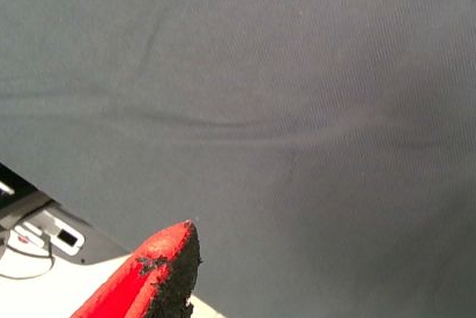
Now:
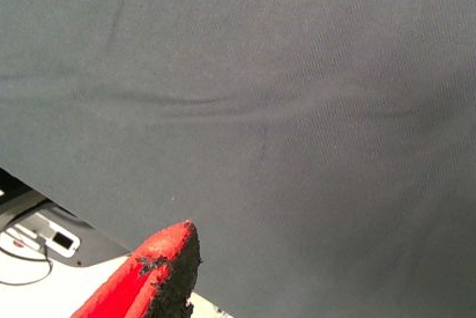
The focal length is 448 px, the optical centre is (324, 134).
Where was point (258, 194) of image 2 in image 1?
[282, 217]
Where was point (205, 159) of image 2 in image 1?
[231, 181]
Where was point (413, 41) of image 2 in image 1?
[444, 74]
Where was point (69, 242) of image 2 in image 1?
[74, 240]
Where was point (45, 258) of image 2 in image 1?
[49, 255]
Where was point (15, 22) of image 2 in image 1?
[50, 41]
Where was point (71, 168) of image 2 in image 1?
[97, 185]
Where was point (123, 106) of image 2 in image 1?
[152, 127]
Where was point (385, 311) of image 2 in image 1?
out of view
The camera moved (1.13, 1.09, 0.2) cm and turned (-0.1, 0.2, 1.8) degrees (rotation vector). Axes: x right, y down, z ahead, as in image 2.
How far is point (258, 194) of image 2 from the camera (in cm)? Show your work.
In image 1: (282, 217)
Lens distortion: small
Without the rotation = (282, 217) rotated by (0.1, -0.2, -1.8) degrees = (283, 218)
Parallax in x = 283 − 258 = 25 px
Pixels from centre = 283 − 324 = -41 px
Depth = (focal length × move right − pixels from centre × move ahead) ÷ parallax = (448 × 1.13 − (-41) × 0.2) ÷ 25 = (506.24 − (-8.2)) ÷ 25 = 514.44 ÷ 25 = 20.6 cm
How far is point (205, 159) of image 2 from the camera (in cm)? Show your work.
In image 1: (231, 181)
Lens distortion: small
Without the rotation = (231, 181) rotated by (0.1, -0.2, -1.8) degrees = (231, 183)
Parallax in x = 231 − 205 = 26 px
Pixels from centre = 231 − 324 = -93 px
Depth = (focal length × move right − pixels from centre × move ahead) ÷ parallax = (448 × 1.13 − (-93) × 0.2) ÷ 26 = (506.24 − (-18.6)) ÷ 26 = 524.84 ÷ 26 = 20.2 cm
